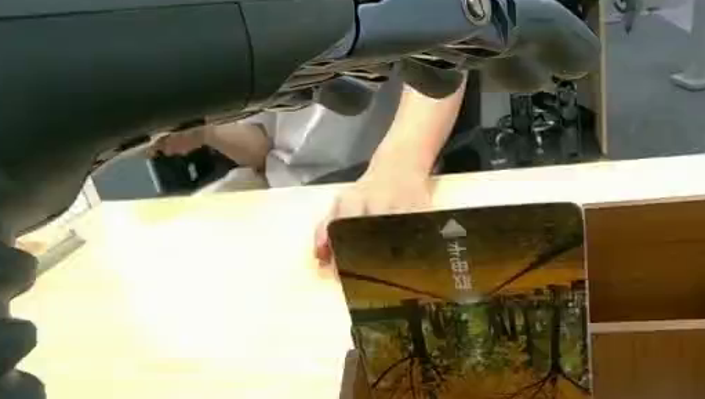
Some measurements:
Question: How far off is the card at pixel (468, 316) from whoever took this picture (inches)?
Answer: about 4.8 in

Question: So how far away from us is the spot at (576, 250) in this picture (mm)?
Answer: about 111 mm

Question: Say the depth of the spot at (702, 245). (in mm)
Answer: about 132 mm

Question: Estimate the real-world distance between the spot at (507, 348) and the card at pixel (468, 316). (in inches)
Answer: about 0.4 in

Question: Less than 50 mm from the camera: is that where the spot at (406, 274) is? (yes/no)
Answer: no

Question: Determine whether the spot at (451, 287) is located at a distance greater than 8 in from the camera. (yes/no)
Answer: no

